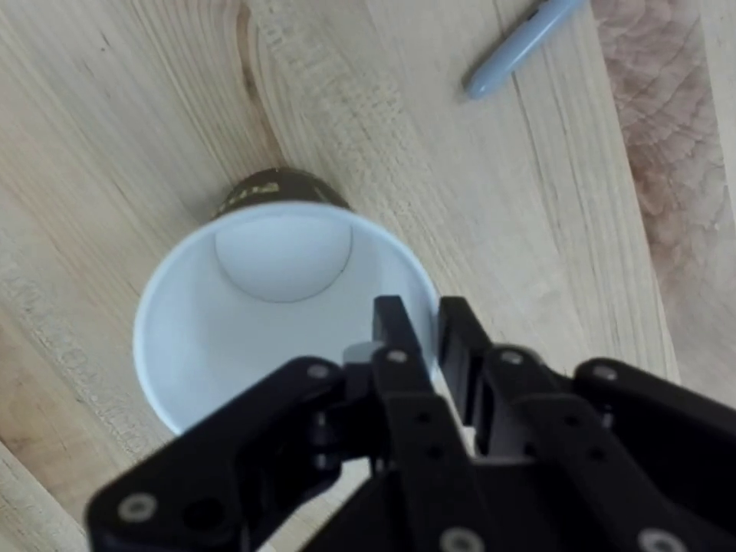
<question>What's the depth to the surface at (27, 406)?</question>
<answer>About 27.2 cm</answer>
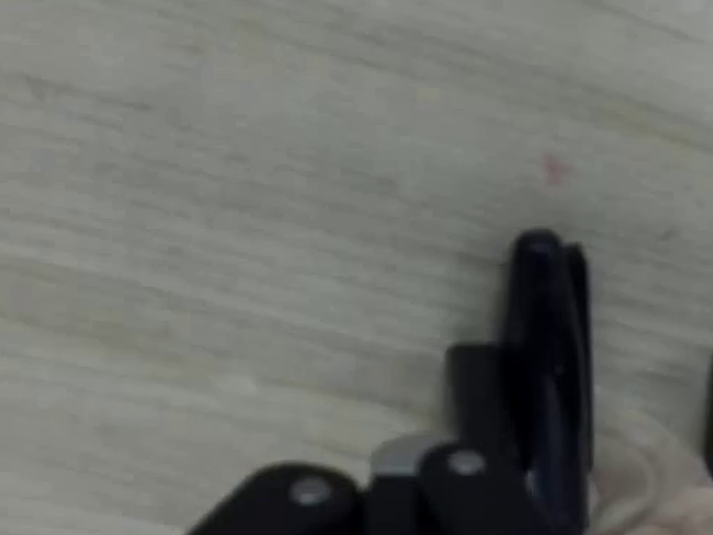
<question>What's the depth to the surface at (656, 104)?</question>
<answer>About 15.1 cm</answer>
